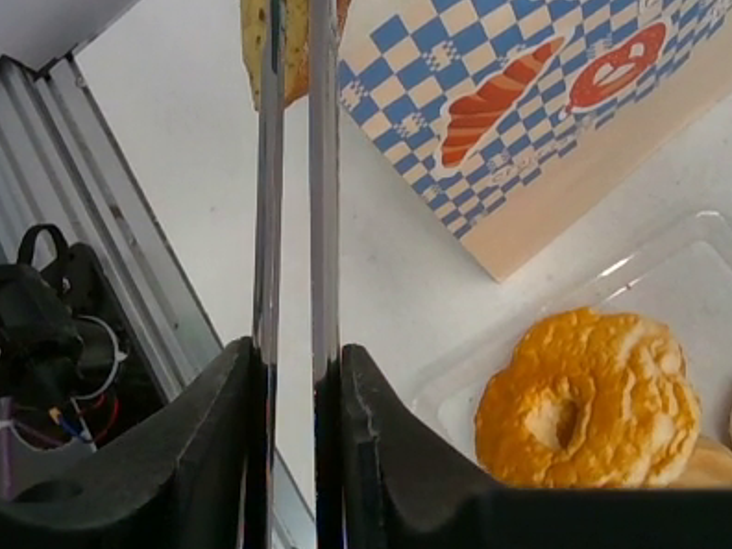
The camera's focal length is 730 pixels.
pixel (60,433) distance from the paper bag at (607,26) (centimetres) = 50
estimated 3D distance, pixel (100,444) to pixel (43,167) (centimetres) = 26
true distance pixel (45,435) to pixel (195,542) (centimetres) = 58
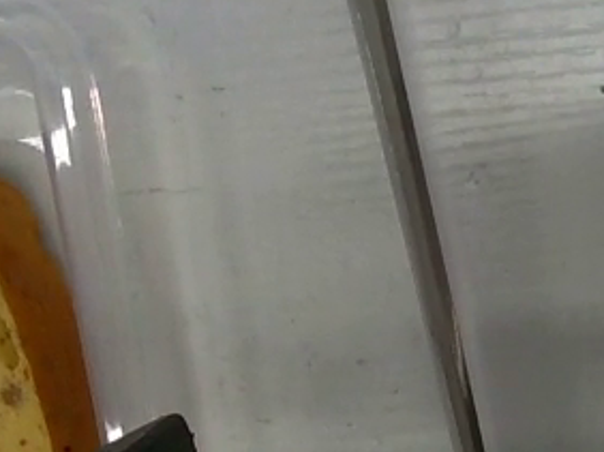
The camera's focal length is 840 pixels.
pixel (243,101) distance from pixel (360,363) (centimetres) = 6
estimated 3D distance, pixel (159,155) to pixel (429,296) (centimetres) = 7
true distance pixel (198,206) to pixel (43,270) (centimetres) = 4
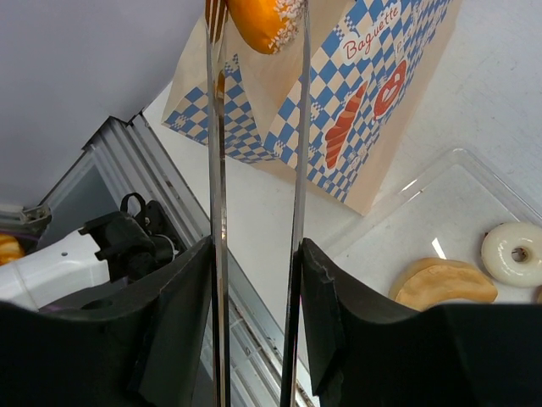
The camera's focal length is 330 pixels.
pixel (1,273) distance from the glossy orange roll at (262,21) (centimetres) = 40
estimated 3D distance, pixel (360,253) to pixel (262,36) (centimetres) = 34
true distance pixel (91,90) to pixel (232,101) (centimetres) = 46
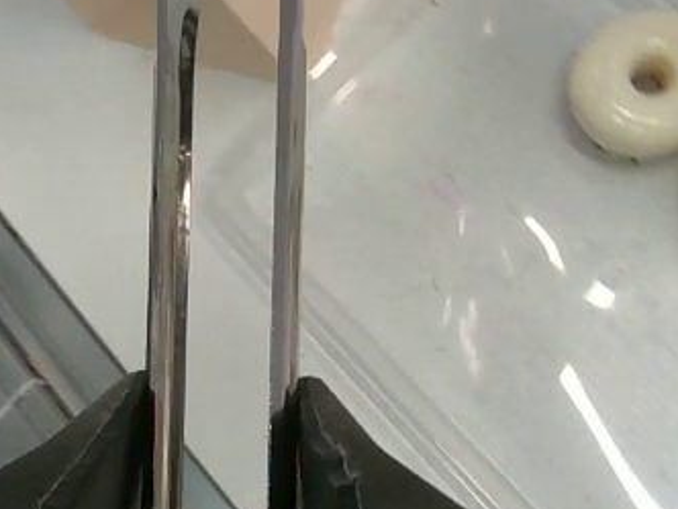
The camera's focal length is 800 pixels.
pixel (585,37) distance from pixel (668,338) (centimetres) = 16
estimated 3D distance, pixel (630,326) to pixel (43,383) (centimetres) = 32
true distance pixel (499,133) to pixel (544,103) (centimetres) = 3
